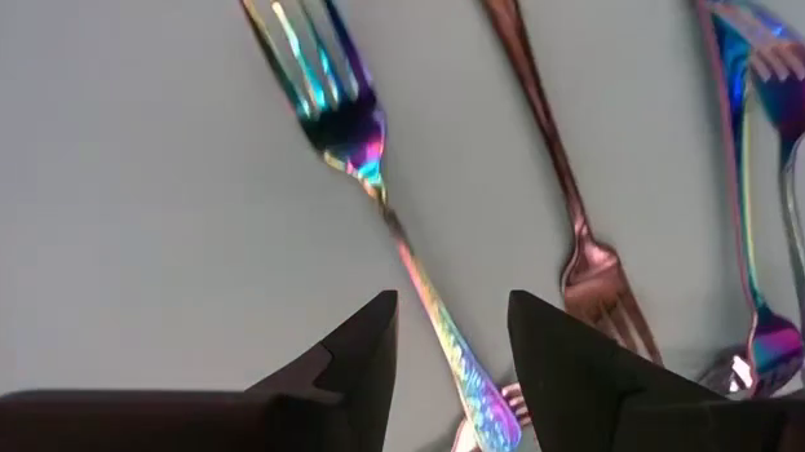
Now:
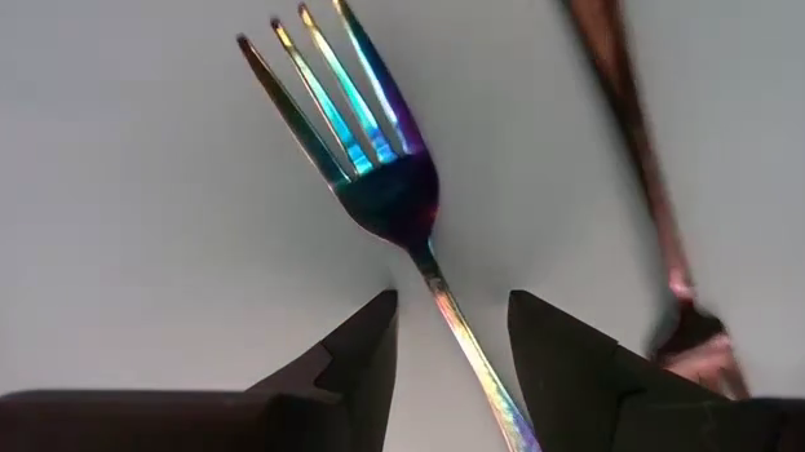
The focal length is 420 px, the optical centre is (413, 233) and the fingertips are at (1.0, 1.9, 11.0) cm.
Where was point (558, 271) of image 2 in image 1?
[483, 204]
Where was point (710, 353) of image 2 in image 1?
[607, 278]
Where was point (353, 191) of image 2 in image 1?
[317, 128]
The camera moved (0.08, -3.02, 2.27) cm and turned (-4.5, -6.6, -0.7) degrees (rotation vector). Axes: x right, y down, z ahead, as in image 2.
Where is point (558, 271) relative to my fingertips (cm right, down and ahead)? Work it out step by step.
Match in image 1: (483, 204)
Lens distortion: small
Without the rotation = (483, 204) rotated by (4.5, 6.6, 0.7) degrees = (535, 171)
Parallax in y = 171 − 271 = -100 px
Pixels from centre = 171 − 233 = -62 px
Depth = (focal length × move down − pixels from centre × move ahead) ÷ parallax = (420 × (-3.02) − (-62) × 2.27) ÷ (-100) = (-1268.4 − (-140.74)) ÷ (-100) = -1127.66 ÷ (-100) = 11.3 cm
Right of the camera = (x − centre x) × depth ÷ focal length = (558 − 413) × 11.3 ÷ 420 = 3.9 cm
Down from the camera = (y − centre y) × depth ÷ focal length = (271 − 233) × 11.3 ÷ 420 = 1.0 cm
Offset = (right, down, depth) − fingertips = (3.9, 1.0, 11.3) − (1.0, 1.9, 11.0) = (2.9, -0.9, 0.3) cm
Between the fingers? maybe
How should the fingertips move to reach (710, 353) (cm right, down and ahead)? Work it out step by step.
Match in image 1: (607, 278)
Lens distortion: small
Without the rotation = (607, 278) rotated by (4.5, 6.6, 0.7) degrees = (668, 249)
Parallax in y = 249 − 353 = -104 px
Pixels from centre = 249 − 233 = 16 px
Depth = (focal length × move down − pixels from centre × move ahead) ÷ parallax = (420 × (-3.02) − 16 × 2.27) ÷ (-104) = (-1268.4 − 36.32) ÷ (-104) = -1304.72 ÷ (-104) = 12.5 cm
Right of the camera = (x − centre x) × depth ÷ focal length = (710 − 413) × 12.5 ÷ 420 = 8.8 cm
Down from the camera = (y − centre y) × depth ÷ focal length = (353 − 233) × 12.5 ÷ 420 = 3.6 cm
Offset = (right, down, depth) − fingertips = (8.8, 3.6, 12.5) − (1.0, 1.9, 11.0) = (7.8, 1.7, 1.5) cm
Between the fingers? no
